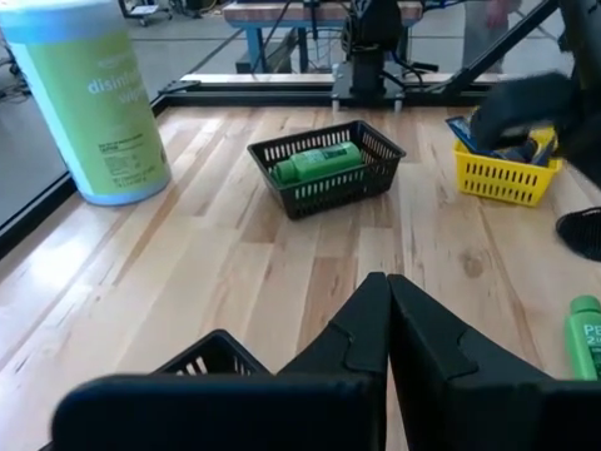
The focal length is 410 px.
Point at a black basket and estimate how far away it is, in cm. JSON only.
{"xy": [306, 198], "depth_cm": 43.3}
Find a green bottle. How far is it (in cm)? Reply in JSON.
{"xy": [314, 163], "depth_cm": 45.9}
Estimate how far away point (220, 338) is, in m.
0.26
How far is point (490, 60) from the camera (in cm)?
65.6
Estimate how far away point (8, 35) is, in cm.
37.0
